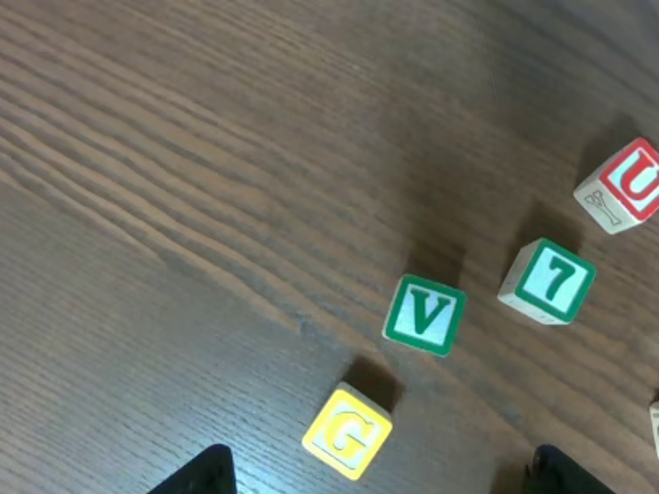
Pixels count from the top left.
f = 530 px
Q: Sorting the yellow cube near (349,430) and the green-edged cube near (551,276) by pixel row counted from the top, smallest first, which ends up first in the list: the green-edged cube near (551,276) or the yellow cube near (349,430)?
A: the green-edged cube
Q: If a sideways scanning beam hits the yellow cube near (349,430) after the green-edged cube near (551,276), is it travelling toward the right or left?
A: left
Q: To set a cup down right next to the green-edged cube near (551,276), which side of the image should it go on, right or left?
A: right
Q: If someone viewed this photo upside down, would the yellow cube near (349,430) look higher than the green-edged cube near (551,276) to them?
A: yes
